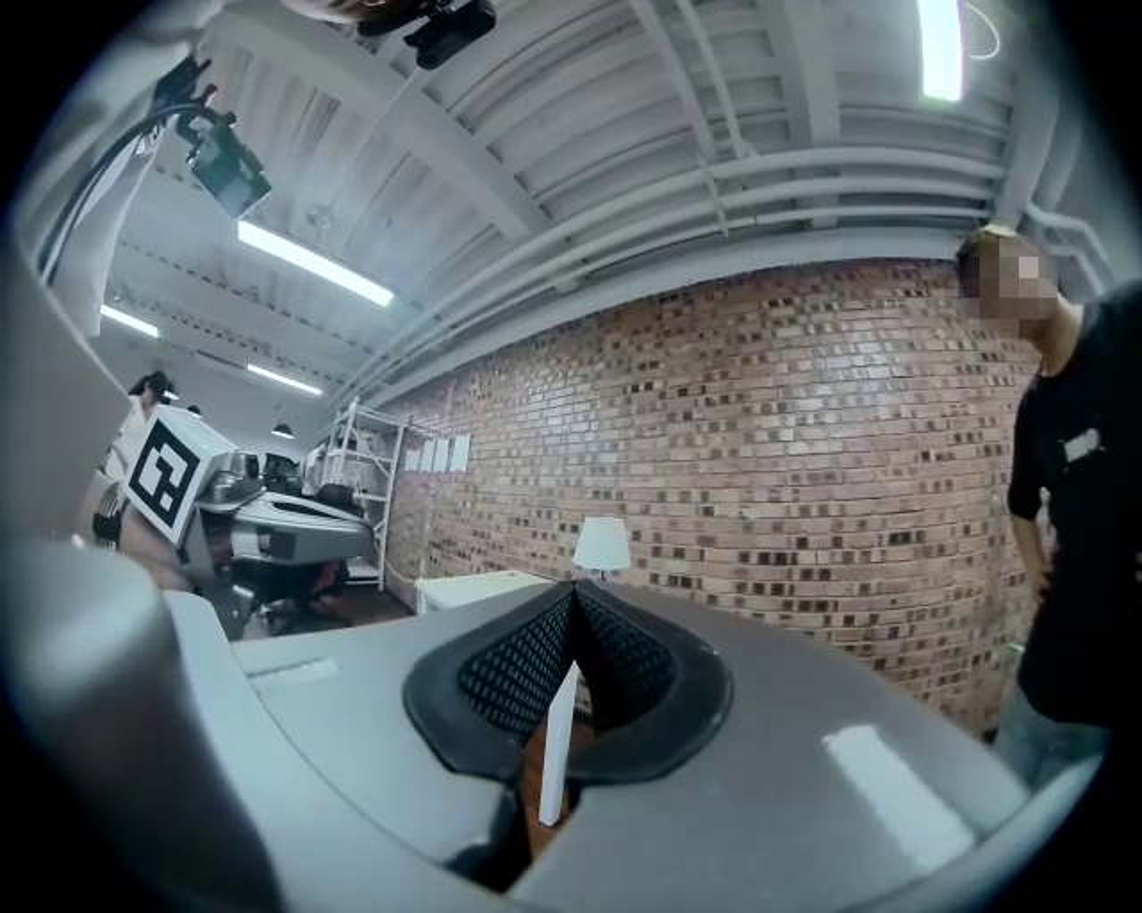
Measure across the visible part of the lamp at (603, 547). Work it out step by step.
Actual size ≈ 18.6 cm
Edge pixels: (577, 547), (628, 547)
Apparent size = 628 - 577 = 51 px
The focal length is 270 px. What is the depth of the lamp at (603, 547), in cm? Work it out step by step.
Depth = focal length × actual size / apparent size = 270 × 18.6 / 51 = 98.5 cm
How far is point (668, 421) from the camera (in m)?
1.218
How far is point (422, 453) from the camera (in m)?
2.413
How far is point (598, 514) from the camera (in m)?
1.300
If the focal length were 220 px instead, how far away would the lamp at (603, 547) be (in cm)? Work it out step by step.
Depth = focal length × actual size / apparent size = 220 × 18.6 / 51 = 80.2 cm
